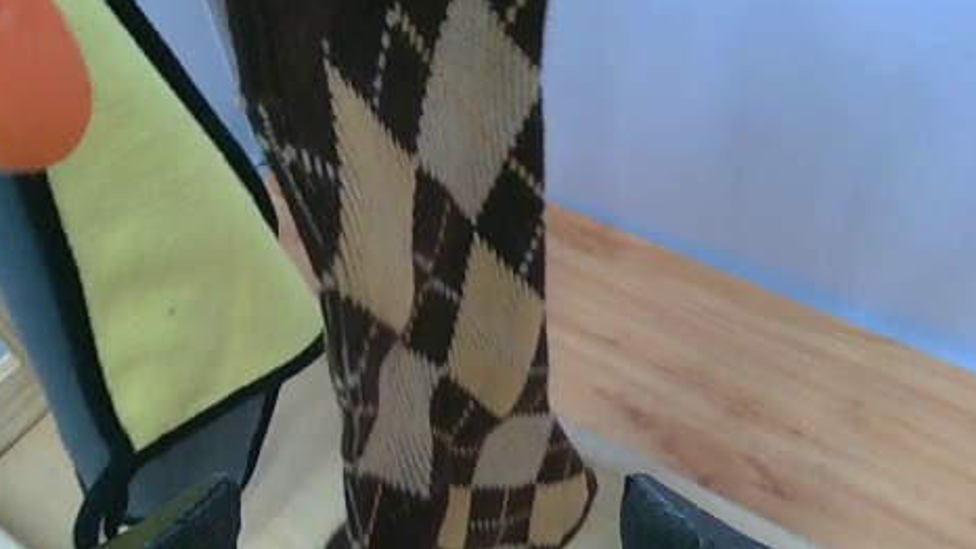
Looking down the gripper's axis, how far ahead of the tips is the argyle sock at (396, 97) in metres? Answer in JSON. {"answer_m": 0.045}
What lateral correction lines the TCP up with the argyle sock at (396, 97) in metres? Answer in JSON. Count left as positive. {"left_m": 0.006}
